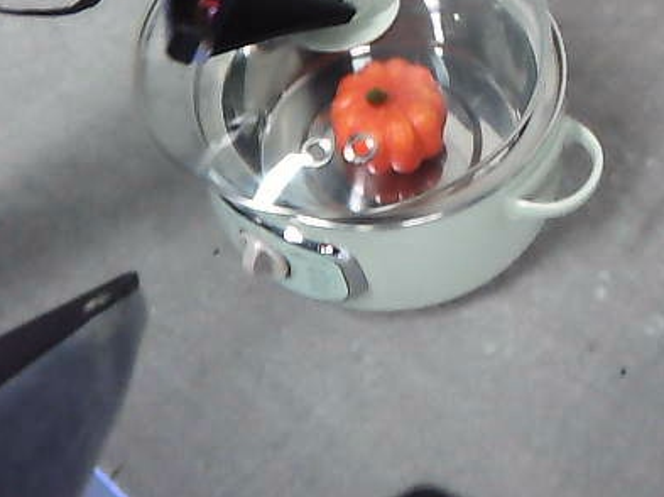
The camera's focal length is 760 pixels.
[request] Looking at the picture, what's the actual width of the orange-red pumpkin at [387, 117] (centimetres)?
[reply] 8 cm
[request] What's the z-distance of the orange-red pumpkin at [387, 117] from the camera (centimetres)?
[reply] 49 cm
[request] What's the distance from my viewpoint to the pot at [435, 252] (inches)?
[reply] 18 in
